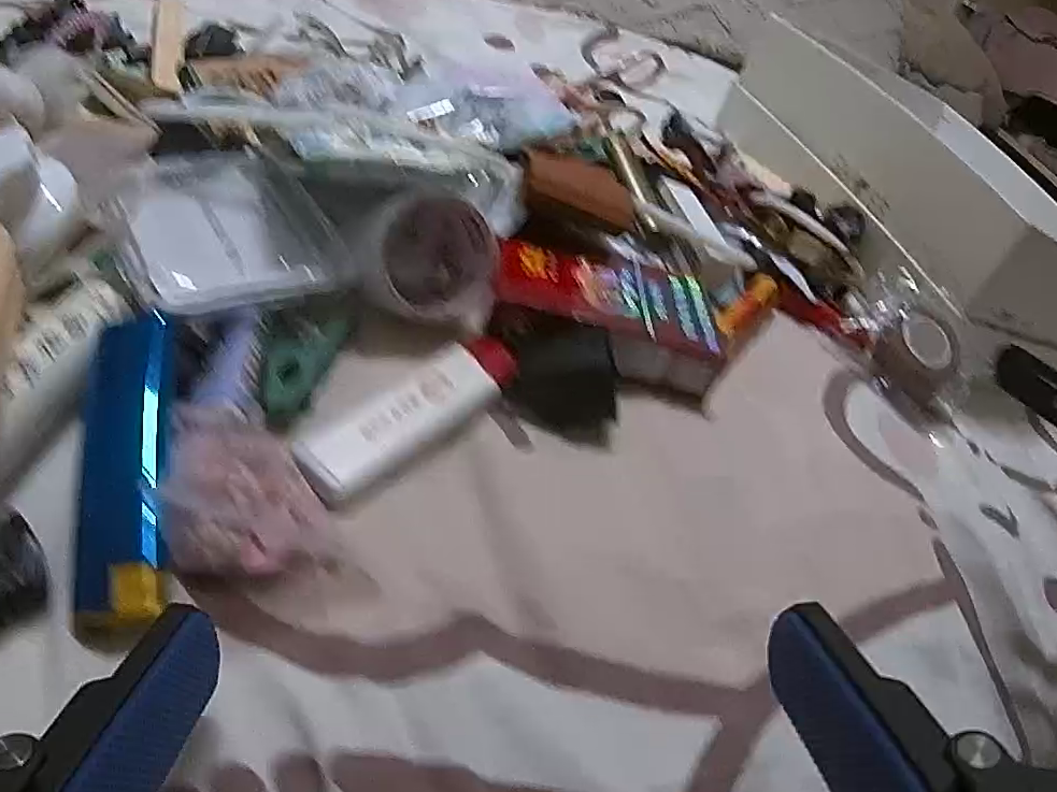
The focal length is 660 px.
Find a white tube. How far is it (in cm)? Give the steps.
Position in the image: (401, 416)
Opposite edges: (391, 390), (427, 445)
Span in the image = sqrt((427 - 391)^2 + (445 - 390)^2) = 66 px
True span: about 1.9 cm
Depth = focal length * true span / span in the image = 660 * 1.9 / 66 = 19.0 cm
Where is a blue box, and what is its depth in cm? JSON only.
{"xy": [124, 456], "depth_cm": 13.5}
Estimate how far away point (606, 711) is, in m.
0.145
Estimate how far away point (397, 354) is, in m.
0.213
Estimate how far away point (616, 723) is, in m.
0.144
